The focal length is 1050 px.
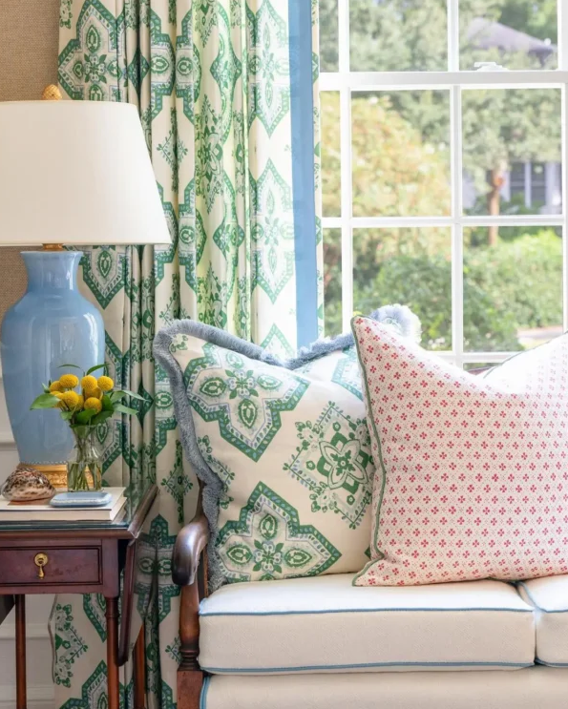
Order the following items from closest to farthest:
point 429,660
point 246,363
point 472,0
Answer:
point 429,660
point 246,363
point 472,0

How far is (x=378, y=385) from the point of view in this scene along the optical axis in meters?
2.21

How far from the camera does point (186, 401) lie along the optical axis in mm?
2299

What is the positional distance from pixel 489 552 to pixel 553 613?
18 centimetres

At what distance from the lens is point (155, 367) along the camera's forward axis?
8.33ft

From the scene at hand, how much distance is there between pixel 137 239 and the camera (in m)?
2.12

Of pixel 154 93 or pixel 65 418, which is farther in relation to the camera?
pixel 154 93

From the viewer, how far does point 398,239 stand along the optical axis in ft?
9.59

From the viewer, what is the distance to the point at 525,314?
2.96m

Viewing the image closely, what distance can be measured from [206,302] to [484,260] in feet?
2.77

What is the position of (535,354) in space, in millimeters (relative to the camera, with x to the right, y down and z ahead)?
(566, 0, 2388)

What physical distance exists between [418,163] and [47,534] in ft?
4.93

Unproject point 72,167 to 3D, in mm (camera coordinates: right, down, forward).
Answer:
(-421, -372, 2080)

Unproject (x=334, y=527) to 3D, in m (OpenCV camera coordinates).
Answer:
(0.11, 0.36, 2.22)

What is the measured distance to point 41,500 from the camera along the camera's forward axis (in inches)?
83.9

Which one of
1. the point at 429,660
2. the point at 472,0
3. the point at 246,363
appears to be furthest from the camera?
the point at 472,0

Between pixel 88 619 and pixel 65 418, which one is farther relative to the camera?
pixel 88 619

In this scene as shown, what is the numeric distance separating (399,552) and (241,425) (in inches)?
16.8

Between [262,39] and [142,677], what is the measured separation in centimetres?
154

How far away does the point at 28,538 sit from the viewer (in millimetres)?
2021

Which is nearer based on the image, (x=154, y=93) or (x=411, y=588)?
(x=411, y=588)

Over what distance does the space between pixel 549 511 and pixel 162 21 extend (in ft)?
4.67

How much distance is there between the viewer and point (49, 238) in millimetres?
2041
